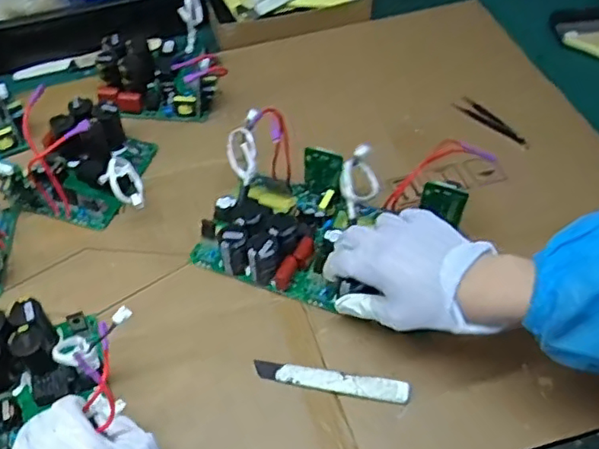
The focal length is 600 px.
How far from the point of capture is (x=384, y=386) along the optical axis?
508 millimetres

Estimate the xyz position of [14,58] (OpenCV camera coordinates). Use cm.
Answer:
(-39.6, -22.8, 83.8)

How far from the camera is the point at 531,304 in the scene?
0.44 m

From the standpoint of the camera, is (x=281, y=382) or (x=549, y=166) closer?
(x=281, y=382)

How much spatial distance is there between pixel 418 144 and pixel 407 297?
309mm

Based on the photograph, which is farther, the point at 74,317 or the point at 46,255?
the point at 46,255

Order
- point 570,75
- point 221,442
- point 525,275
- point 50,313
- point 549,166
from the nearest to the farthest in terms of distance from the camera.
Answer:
point 525,275 < point 221,442 < point 50,313 < point 549,166 < point 570,75

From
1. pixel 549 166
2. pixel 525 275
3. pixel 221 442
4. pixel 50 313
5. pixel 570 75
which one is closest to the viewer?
pixel 525 275

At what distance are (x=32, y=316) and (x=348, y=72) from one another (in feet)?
1.54

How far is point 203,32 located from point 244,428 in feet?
1.81

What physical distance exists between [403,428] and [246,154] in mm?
311

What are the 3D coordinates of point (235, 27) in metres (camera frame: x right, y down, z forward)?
(-0.087, -0.259, 0.830)

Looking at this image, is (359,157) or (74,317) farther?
(359,157)

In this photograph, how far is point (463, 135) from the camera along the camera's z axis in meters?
0.75

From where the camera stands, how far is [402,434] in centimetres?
49.7

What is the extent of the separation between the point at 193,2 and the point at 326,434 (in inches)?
22.05

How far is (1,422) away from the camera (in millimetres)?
464

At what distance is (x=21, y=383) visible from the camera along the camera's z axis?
0.49 m

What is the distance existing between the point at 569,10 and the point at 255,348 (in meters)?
0.70

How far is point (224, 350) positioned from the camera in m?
0.54

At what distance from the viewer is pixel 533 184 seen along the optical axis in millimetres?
689

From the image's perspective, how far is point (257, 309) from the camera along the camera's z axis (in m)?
0.56

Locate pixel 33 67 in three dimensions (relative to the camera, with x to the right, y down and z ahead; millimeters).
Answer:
(-370, -216, 837)
